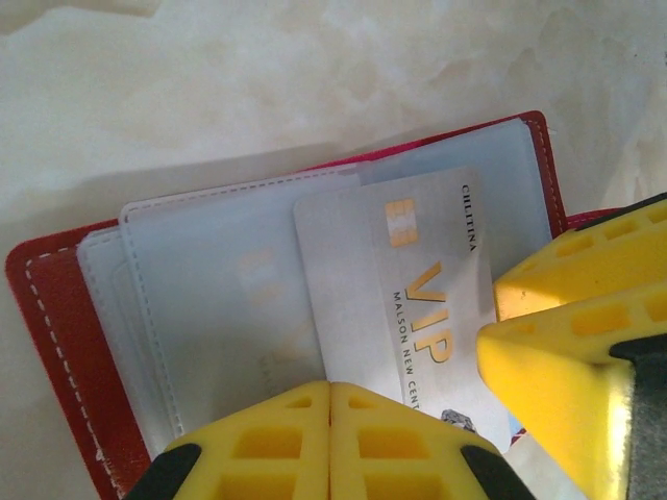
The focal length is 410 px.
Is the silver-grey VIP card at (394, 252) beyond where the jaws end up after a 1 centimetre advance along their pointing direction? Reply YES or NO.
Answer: YES
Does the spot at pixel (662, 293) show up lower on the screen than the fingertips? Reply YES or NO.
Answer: NO
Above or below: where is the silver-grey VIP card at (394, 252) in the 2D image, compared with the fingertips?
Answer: Above
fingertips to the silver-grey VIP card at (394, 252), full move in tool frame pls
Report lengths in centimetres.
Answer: Right by 1.6 centimetres, up by 2.8 centimetres, forward by 2.2 centimetres
